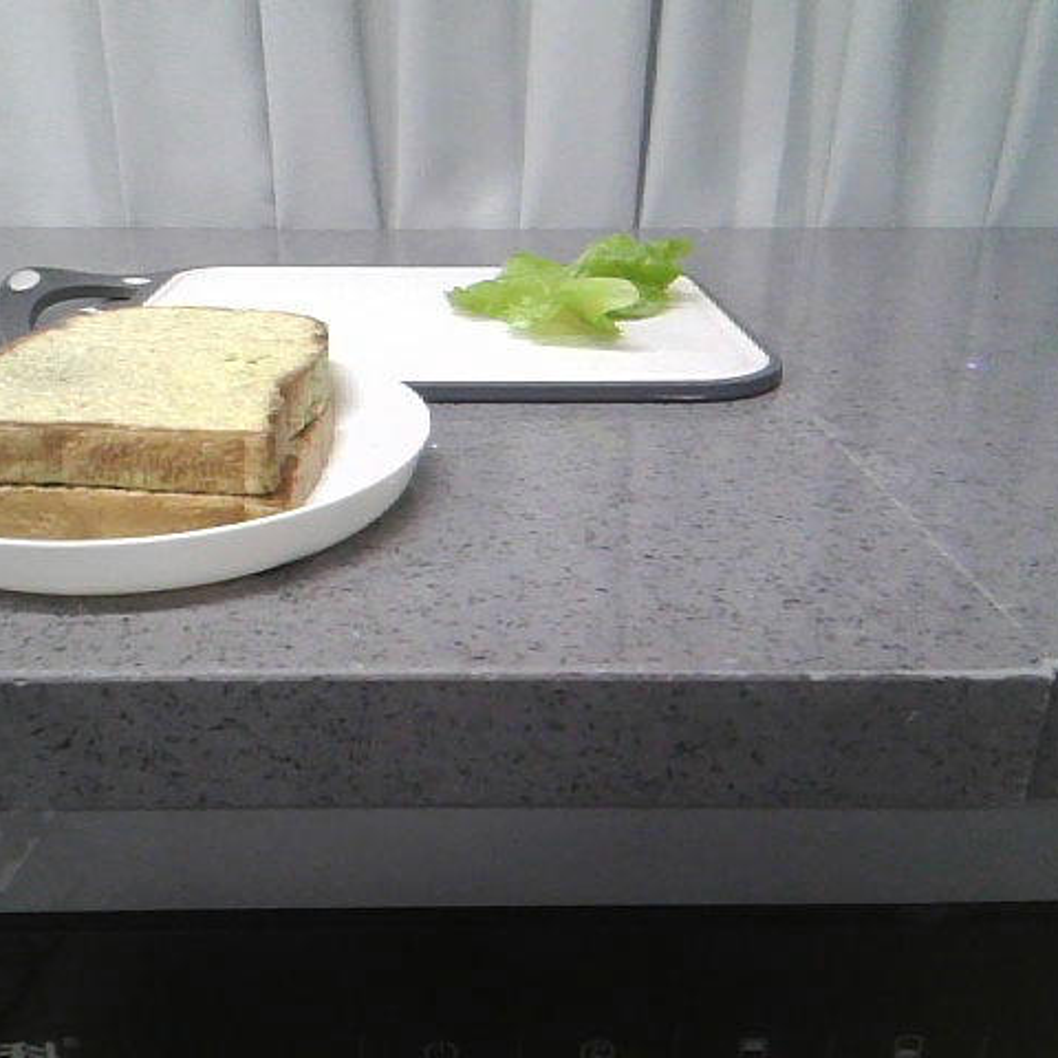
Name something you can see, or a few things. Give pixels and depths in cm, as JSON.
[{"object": "green lettuce leaf", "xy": [587, 296], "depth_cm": 48.4}, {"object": "white round plate", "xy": [380, 433], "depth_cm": 39.8}]
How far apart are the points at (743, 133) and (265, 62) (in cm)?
36.7
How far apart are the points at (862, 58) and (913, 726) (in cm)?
68.7
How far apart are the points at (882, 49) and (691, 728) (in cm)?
70.7
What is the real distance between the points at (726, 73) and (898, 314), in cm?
25.0
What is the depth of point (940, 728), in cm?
26.3
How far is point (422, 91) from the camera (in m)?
0.80
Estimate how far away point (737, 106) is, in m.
0.83
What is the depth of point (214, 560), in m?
0.28
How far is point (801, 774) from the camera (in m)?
0.27
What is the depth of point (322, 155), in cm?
81.6
